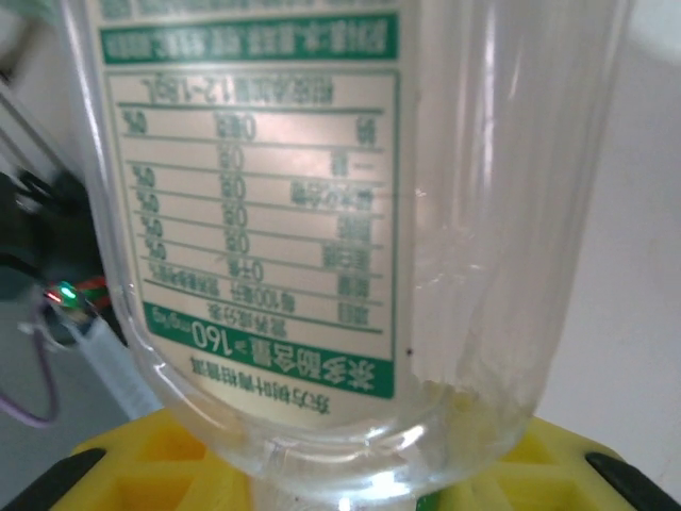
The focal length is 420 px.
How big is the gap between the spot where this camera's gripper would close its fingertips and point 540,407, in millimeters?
206

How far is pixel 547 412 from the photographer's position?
24.9 centimetres

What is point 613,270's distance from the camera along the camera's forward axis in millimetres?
240

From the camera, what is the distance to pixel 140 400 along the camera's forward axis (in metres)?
0.373

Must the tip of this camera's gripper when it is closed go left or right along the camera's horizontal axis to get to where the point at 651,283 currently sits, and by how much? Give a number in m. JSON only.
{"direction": "right", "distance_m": 0.175}

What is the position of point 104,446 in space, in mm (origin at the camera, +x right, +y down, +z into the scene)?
(-37, 30, 65)

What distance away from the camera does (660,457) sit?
0.227 meters

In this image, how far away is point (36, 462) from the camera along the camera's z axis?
1.360 feet

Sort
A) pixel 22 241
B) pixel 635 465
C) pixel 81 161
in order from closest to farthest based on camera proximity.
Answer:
1. pixel 635 465
2. pixel 22 241
3. pixel 81 161

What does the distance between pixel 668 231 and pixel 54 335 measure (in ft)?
1.719

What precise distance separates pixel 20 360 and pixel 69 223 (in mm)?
193

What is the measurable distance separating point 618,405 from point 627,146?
0.487ft

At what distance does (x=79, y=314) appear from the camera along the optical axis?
39.9cm

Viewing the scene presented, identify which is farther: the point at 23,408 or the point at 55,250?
the point at 23,408

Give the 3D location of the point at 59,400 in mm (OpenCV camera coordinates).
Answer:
(-283, 147, 420)

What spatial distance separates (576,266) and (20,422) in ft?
1.753

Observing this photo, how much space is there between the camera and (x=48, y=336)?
1.413 feet

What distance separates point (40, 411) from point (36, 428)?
0.019 metres

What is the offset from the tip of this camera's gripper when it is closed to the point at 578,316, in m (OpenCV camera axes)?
(0.141, 0.003, 0.152)

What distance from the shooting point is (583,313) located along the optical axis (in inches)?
9.63

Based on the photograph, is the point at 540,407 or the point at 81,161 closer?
the point at 540,407

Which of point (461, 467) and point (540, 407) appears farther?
point (540, 407)

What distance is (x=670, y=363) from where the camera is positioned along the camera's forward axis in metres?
0.227

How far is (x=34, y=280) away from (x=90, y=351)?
108 mm

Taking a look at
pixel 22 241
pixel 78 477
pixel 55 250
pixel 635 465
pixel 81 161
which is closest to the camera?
pixel 78 477

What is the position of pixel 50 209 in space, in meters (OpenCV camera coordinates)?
(-0.282, -0.045, 0.406)

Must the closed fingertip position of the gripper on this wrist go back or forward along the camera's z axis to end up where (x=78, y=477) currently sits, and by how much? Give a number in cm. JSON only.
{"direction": "back", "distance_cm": 3.7}
